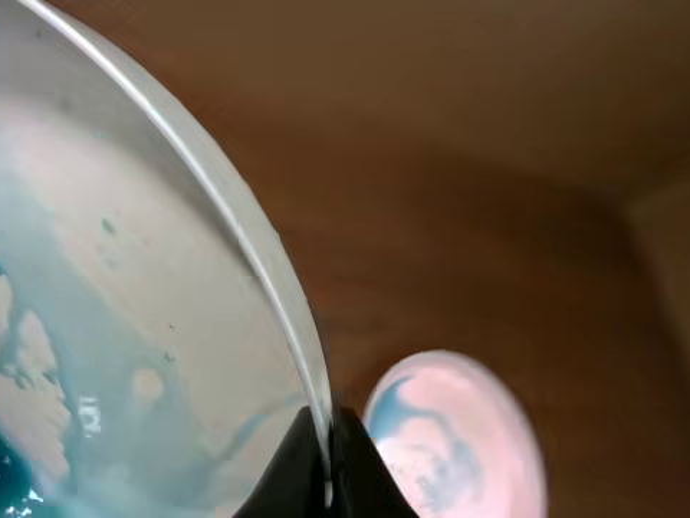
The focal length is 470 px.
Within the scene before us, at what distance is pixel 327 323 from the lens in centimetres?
39.8

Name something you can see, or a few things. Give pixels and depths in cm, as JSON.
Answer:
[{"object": "white plate", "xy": [59, 289], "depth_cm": 12.9}]

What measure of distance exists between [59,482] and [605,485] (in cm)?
50.2

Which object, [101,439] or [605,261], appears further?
[605,261]

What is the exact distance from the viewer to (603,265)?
2.154ft

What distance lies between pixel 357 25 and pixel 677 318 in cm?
61.0

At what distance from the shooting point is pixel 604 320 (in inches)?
23.56

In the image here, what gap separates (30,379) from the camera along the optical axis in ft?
0.45

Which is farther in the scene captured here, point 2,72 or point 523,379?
point 523,379

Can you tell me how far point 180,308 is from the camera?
121 millimetres

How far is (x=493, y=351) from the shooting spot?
18.84 inches

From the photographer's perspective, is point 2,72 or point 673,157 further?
point 673,157

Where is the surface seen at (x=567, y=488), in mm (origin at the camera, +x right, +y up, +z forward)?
(208, -215, 443)

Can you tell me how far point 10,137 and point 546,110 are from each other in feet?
1.91

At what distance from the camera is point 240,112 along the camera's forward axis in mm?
461

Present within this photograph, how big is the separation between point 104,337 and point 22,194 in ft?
0.15

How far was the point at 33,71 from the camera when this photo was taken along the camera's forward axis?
106 mm

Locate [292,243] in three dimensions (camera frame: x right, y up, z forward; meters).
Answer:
(-0.047, 0.014, 0.418)
